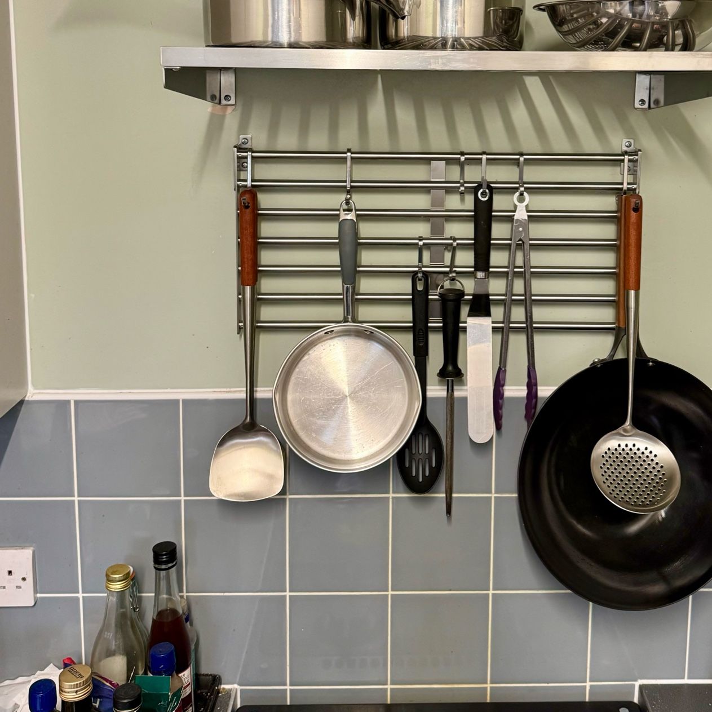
Query: Guess the length of the black slotted spoon. I need it in cm. Just the number.
Result: 31
Query: The stainless steel frying pan at (348,383) — how wide is it in reality, in cm? Just the number.
Result: 20
Query: What distance is the glass bottle with gold cap at (119,631) from the camera at, in cm? Just the number.
Result: 153
Query: Could you tell me how long the stainless steel frying pan at (348,383) is in the real world, in cm? Just the number.
Result: 37
